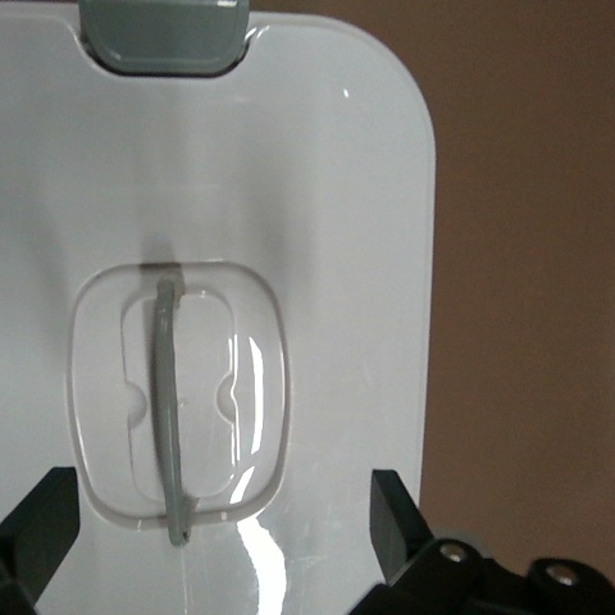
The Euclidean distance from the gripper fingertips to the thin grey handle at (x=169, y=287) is 84 millimetres.
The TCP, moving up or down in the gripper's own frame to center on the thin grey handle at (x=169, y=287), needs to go 69 millimetres up.
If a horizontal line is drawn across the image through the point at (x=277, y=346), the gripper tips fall below it.
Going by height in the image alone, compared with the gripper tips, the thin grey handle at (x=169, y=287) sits higher.
